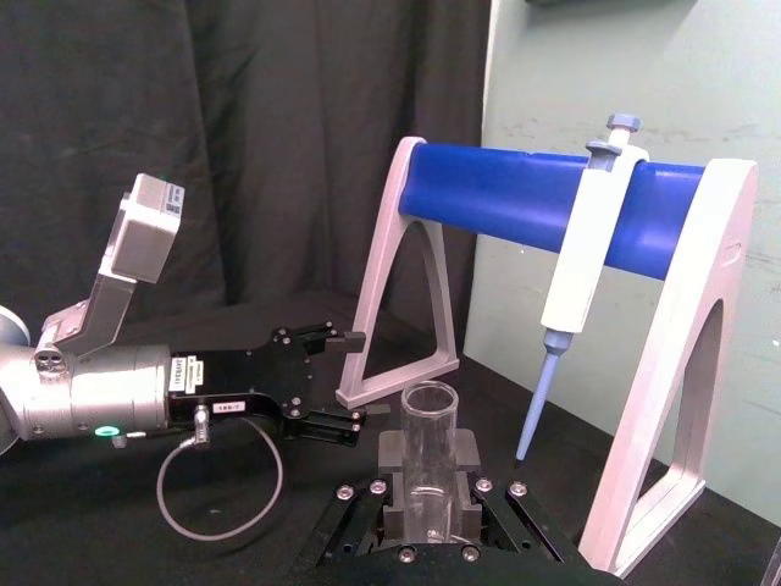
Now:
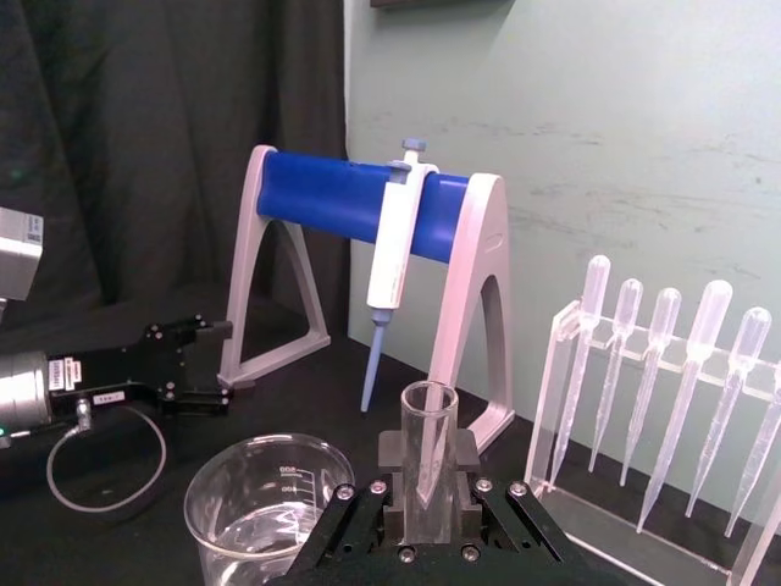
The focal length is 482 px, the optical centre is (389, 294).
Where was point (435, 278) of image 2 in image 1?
hidden
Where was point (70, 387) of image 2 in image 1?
[190, 390]
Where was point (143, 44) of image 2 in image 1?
[289, 43]
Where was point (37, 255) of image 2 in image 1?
[172, 232]
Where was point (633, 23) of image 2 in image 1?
out of view
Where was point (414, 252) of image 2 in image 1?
[608, 262]
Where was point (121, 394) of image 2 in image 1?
[241, 405]
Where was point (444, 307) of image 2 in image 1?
[656, 337]
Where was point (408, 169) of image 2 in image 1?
[617, 152]
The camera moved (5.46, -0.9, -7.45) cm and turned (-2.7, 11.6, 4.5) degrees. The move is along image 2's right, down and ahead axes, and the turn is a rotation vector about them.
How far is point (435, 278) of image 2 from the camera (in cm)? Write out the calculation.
Match in image 1: hidden, so can't triangulate
Estimated depth ≈ 98.5 cm
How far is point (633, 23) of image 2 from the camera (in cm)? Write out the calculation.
Match in image 1: out of view, so can't triangulate
Estimated depth ≈ 61.8 cm
